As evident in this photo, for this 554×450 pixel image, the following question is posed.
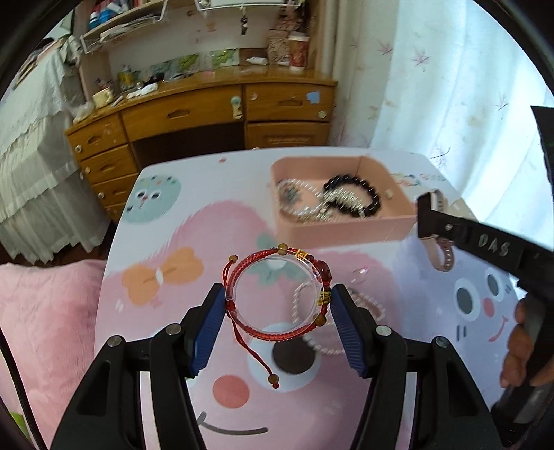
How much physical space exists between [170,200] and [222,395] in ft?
0.893

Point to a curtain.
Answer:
(450, 86)

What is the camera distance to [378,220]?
0.721 ft

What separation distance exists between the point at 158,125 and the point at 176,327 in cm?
84.3

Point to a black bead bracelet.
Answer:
(356, 197)

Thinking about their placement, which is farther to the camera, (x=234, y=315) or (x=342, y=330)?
(x=234, y=315)

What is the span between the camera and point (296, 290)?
0.216m

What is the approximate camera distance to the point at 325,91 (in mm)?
642

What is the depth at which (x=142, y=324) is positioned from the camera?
0.183m

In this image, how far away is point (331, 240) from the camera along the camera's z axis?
240mm

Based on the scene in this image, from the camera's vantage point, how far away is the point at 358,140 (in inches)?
24.15

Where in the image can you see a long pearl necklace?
[296, 303]

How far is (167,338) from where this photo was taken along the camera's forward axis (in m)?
0.063

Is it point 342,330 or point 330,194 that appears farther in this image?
point 330,194

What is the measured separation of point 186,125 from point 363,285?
0.790 meters

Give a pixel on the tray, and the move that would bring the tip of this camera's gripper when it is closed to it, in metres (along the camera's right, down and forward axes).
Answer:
[346, 230], offset (0.078, -0.040, 0.096)

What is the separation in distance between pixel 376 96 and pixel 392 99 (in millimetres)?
70

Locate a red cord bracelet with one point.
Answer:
[277,294]

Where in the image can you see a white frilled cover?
(31, 180)

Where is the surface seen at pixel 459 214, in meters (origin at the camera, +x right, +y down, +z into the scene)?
(0.358, -0.040, 0.301)

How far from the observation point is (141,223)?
0.269 meters

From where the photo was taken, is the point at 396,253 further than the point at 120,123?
No

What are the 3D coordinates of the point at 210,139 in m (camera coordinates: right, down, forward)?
(-0.268, -0.392, 0.785)
